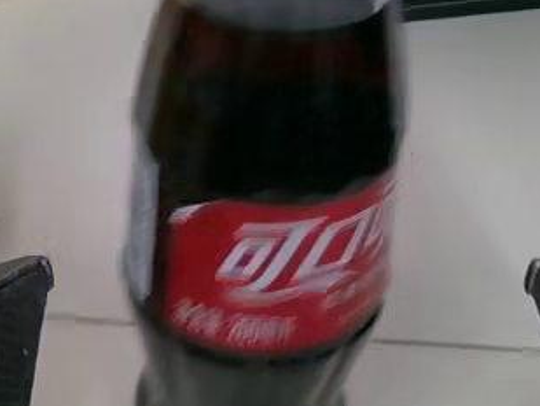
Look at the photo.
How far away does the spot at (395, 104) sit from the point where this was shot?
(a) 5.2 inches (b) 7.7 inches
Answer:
(a)
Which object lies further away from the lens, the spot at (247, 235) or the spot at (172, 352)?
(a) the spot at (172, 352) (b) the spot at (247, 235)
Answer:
(a)
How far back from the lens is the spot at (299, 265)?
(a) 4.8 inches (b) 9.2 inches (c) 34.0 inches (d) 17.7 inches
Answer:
(a)
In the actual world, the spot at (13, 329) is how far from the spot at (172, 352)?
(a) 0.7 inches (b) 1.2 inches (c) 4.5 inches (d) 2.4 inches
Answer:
(d)
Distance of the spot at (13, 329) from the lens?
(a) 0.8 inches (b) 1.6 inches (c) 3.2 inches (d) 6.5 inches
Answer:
(c)
